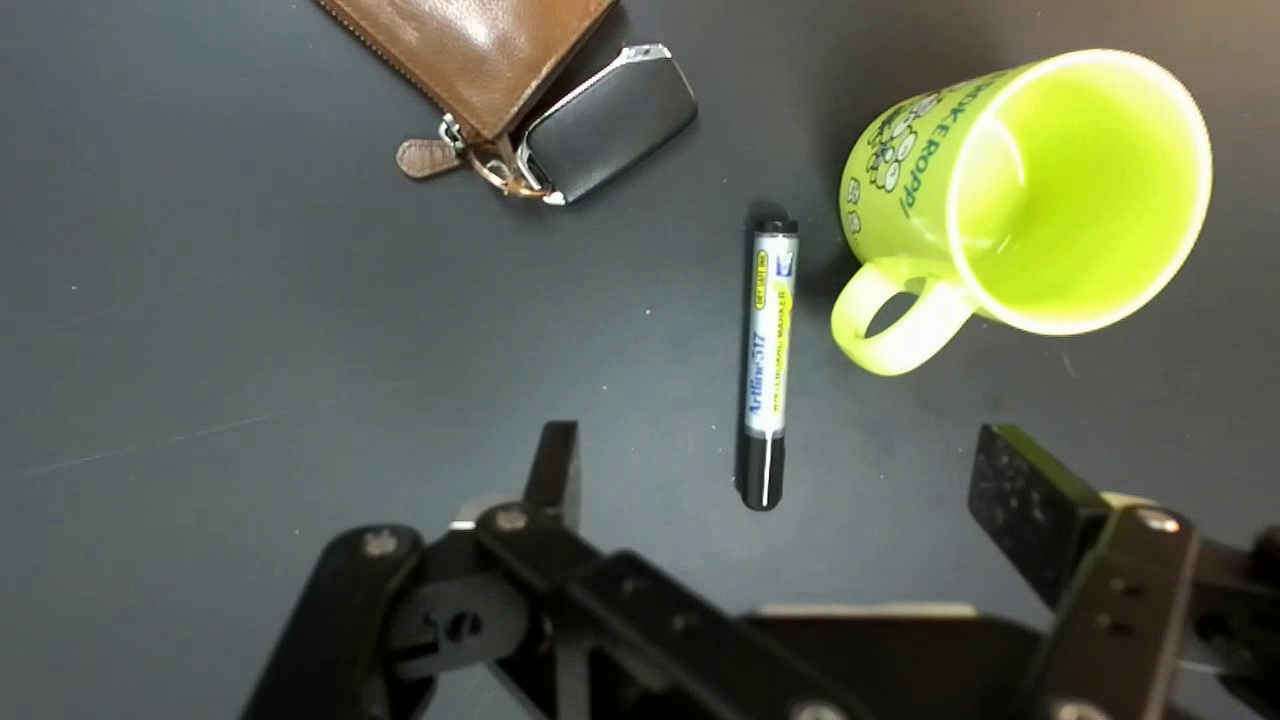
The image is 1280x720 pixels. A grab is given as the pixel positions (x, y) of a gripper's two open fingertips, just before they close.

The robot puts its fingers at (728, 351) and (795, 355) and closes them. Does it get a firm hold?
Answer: No

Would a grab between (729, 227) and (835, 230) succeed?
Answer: No

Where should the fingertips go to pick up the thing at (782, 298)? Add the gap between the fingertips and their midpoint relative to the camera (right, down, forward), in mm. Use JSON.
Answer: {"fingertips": [[712, 410], [807, 412]], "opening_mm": 44, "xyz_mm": [52, 22, 330]}

